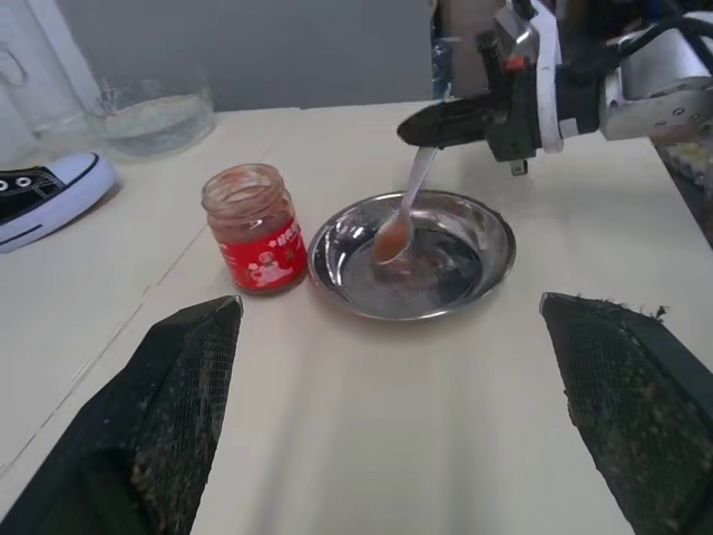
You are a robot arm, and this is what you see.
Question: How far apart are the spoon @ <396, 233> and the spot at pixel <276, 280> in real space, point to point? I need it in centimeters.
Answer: 9.5 cm

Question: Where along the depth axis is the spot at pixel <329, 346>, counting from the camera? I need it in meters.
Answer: 0.278 m

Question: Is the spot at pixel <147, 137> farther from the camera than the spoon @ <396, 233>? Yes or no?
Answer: yes

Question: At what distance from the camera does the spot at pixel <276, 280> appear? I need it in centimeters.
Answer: 30.4 cm

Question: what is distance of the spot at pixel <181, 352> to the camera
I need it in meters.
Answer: 0.069 m

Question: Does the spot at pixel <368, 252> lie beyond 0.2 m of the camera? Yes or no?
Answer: yes

